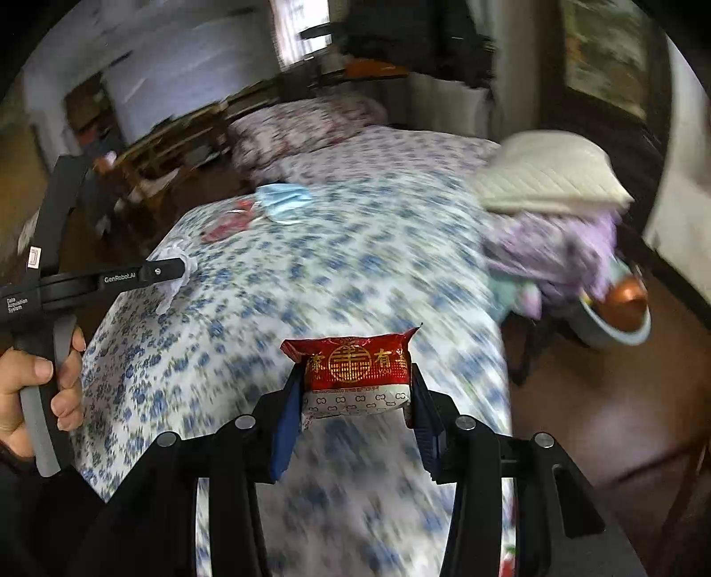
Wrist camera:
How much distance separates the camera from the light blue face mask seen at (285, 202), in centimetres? 32.8 cm
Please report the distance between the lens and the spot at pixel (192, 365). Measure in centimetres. 20.3 cm
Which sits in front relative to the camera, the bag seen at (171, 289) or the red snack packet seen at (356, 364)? the red snack packet
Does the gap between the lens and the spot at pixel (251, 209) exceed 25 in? no
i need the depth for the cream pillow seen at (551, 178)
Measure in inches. 14.1 in
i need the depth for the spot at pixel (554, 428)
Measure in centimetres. 51.0 cm
